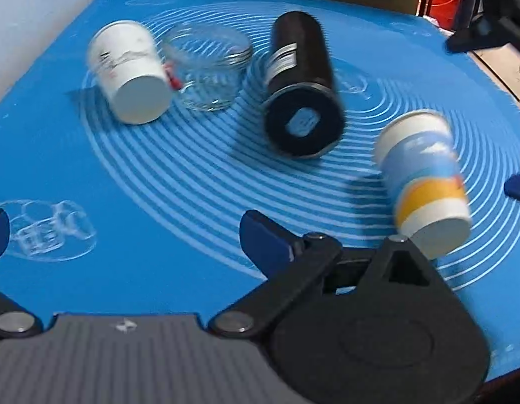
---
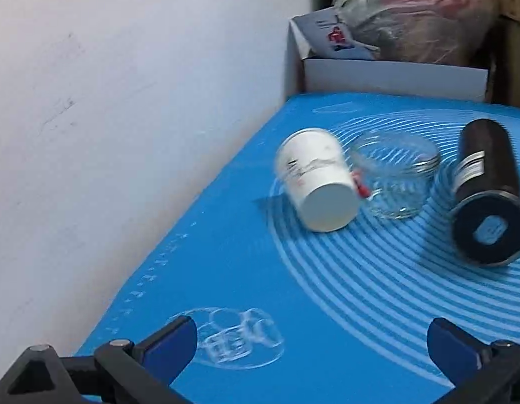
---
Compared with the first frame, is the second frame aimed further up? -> yes
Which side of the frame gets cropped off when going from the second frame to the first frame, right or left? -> left
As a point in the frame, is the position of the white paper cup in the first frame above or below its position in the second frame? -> above
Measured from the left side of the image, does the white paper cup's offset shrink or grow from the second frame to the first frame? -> shrink
